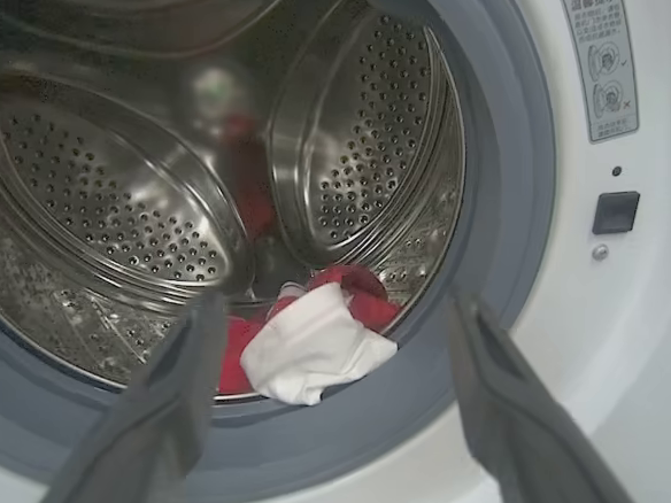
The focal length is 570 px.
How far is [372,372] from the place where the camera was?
0.37 m

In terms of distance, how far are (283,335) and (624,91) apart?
0.804 ft

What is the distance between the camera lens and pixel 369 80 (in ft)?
1.78

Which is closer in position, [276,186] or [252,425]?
[252,425]

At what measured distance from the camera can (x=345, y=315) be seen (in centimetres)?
36.8

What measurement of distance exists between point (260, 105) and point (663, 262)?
37.1cm

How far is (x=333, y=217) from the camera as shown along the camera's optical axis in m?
0.61

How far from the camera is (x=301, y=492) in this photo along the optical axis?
0.35 m

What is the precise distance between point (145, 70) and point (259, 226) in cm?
19.1

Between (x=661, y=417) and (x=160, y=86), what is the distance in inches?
18.70

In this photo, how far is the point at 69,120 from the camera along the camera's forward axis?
1.729 ft

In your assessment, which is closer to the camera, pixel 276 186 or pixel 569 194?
pixel 569 194

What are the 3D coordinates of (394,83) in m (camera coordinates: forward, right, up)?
(0.548, 0.059, 0.167)

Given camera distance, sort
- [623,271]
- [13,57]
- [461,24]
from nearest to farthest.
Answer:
[461,24]
[623,271]
[13,57]

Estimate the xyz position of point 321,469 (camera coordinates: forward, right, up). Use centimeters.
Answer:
(33.4, -0.8, -12.6)

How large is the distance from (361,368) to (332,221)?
25.9cm

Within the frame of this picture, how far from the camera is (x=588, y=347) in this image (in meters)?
0.32

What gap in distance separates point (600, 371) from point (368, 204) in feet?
1.07

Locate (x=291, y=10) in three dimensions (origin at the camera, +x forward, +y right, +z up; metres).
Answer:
(0.483, -0.039, 0.213)

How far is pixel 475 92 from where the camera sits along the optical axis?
0.25m

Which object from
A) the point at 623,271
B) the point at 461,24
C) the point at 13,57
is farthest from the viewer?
the point at 13,57

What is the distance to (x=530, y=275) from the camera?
293 mm

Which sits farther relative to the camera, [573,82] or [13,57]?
[13,57]
